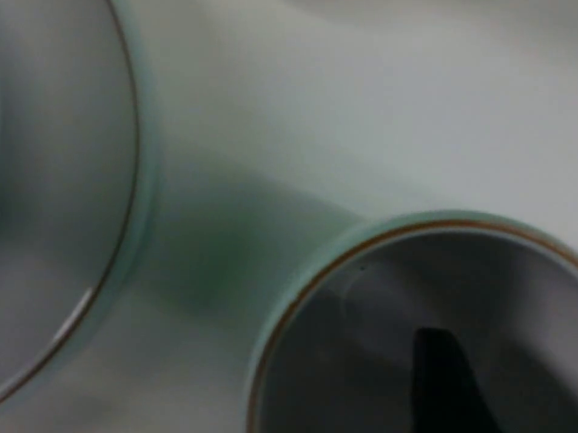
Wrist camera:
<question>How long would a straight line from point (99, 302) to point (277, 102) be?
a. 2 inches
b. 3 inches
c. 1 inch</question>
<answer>b. 3 inches</answer>
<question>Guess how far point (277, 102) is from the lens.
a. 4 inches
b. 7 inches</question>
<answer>b. 7 inches</answer>
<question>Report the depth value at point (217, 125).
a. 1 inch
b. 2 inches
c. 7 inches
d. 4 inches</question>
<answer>c. 7 inches</answer>
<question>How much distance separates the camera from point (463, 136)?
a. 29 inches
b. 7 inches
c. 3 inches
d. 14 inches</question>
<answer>b. 7 inches</answer>
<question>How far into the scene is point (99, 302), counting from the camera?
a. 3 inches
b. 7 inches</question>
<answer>b. 7 inches</answer>
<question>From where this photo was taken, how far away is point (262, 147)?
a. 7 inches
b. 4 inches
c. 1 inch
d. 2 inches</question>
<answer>a. 7 inches</answer>
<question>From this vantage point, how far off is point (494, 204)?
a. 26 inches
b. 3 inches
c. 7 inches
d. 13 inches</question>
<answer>c. 7 inches</answer>
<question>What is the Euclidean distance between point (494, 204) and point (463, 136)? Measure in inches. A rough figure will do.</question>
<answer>1 inch</answer>
